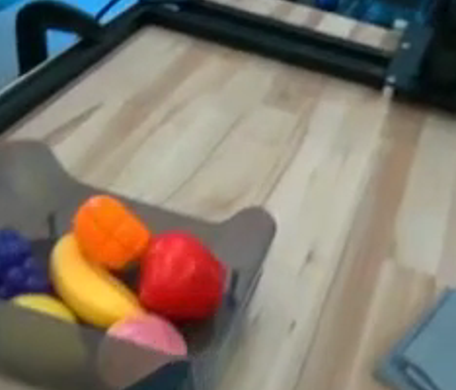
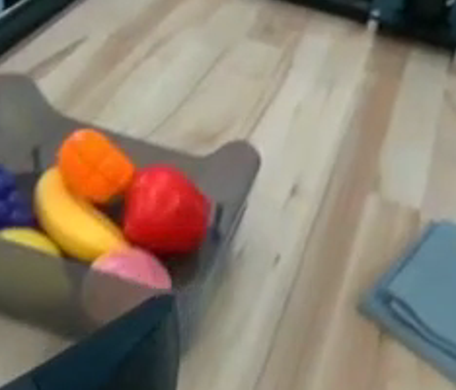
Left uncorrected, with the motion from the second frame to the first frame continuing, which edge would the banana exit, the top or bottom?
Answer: Bottom.
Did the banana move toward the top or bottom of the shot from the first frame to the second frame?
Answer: Top.
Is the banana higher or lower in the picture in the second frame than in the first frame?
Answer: Higher.
